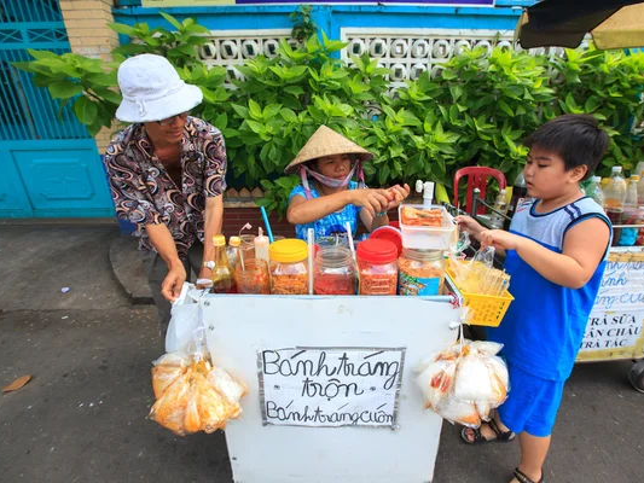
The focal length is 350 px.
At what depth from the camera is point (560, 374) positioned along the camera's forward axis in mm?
1403

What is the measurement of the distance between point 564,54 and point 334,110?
9.02 ft

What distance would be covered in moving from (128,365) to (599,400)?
328 centimetres

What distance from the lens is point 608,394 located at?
7.29 feet

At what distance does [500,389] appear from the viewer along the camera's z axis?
1.18 meters

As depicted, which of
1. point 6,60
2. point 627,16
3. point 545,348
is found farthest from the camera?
point 6,60

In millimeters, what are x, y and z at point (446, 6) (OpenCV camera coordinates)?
(1316, -2478, 3617)

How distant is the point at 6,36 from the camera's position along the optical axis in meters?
4.35

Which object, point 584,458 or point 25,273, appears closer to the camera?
point 584,458

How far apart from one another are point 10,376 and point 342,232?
8.78ft

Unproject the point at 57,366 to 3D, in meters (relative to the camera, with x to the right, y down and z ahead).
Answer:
(-1.96, 0.93, 2.69)

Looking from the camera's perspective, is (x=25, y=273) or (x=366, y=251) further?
(x=25, y=273)

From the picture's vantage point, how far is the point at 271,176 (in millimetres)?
3941

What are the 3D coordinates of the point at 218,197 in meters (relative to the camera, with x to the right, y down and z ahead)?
(-0.56, -0.24, 1.92)

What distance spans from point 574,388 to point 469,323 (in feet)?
5.68

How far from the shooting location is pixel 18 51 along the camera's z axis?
442cm

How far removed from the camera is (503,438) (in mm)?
1956

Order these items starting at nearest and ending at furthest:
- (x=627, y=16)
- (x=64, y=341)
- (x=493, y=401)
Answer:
(x=493, y=401)
(x=627, y=16)
(x=64, y=341)

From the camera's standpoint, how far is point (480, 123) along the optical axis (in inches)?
133

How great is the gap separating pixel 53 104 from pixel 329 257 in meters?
5.17

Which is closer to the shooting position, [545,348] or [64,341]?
[545,348]

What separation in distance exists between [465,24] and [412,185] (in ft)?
6.05

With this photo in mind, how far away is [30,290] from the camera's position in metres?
3.66
